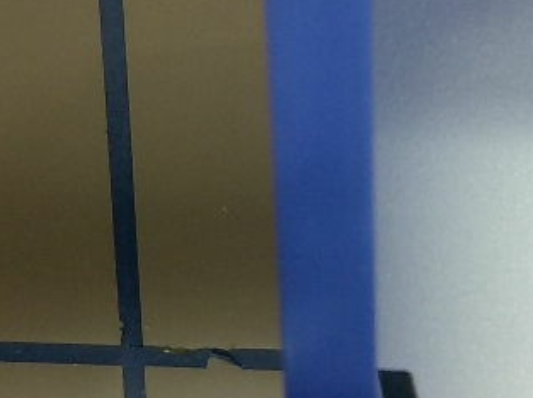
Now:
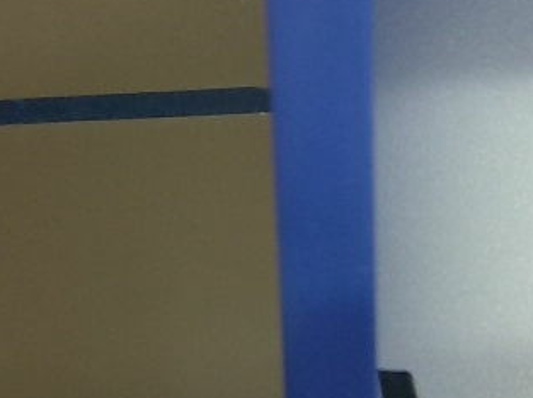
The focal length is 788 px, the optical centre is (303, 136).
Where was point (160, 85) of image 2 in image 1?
out of view
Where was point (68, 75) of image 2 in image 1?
out of view
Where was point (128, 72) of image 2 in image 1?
out of view
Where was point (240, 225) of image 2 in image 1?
out of view
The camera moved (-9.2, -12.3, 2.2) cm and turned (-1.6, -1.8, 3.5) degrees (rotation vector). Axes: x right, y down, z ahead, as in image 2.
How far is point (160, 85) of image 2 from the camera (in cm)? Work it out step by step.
Match in image 1: out of view, so can't triangulate
Estimated depth ~ 29.6 cm
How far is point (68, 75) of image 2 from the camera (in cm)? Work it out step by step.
Match in image 1: out of view, so can't triangulate
Estimated depth ~ 29.9 cm
